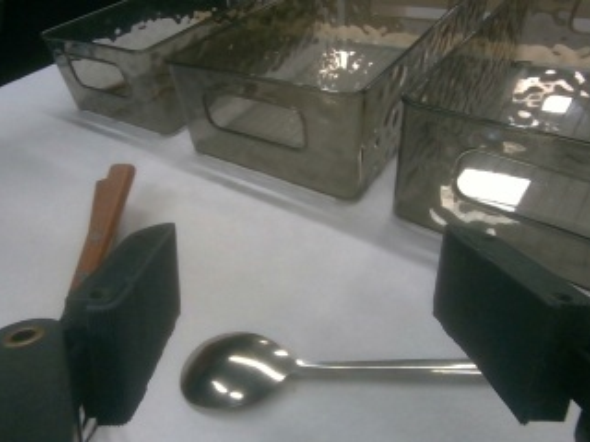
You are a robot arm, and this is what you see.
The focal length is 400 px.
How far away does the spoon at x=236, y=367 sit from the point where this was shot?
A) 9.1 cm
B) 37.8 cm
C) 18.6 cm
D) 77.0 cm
C
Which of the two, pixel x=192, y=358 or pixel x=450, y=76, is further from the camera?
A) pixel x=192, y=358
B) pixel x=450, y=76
B
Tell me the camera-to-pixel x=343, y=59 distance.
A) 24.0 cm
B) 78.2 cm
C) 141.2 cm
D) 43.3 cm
D
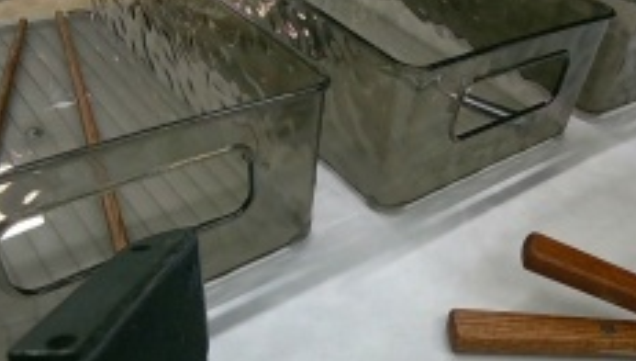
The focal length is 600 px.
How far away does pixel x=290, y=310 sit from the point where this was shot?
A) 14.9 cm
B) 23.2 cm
B
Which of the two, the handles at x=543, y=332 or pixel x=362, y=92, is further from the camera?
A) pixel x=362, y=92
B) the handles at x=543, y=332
A
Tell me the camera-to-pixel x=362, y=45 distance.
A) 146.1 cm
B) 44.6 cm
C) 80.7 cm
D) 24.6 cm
D
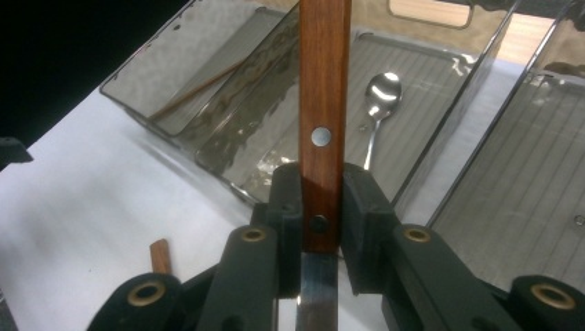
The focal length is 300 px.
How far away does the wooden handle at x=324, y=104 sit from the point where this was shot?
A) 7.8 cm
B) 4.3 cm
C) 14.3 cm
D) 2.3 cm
A
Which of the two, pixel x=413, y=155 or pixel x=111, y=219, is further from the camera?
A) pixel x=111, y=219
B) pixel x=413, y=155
A
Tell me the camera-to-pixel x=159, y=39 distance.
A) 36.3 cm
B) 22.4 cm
A
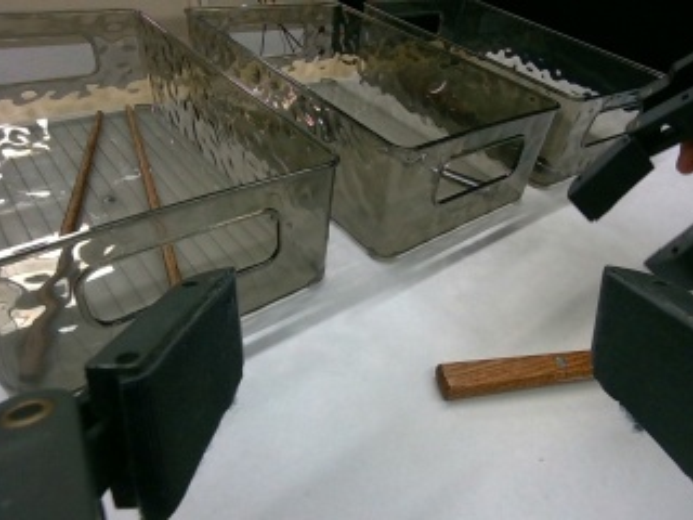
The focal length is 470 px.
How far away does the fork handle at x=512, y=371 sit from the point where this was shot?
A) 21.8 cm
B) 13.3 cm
A
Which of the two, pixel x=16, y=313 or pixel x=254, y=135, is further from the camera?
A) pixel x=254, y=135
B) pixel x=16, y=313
A
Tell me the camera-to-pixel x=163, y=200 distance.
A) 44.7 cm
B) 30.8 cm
B
